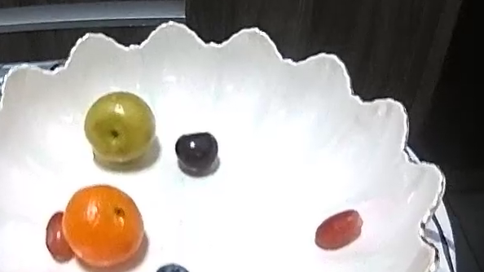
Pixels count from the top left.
Input: Suppose the robot wants the green plum to leave its view as fast as possible. Should it rotate the camera left or right?
A: right B: left
Output: A
Input: Pulling the green plum to centre it in the picture: is the leading edge its left or right side?
A: right B: left
Output: A
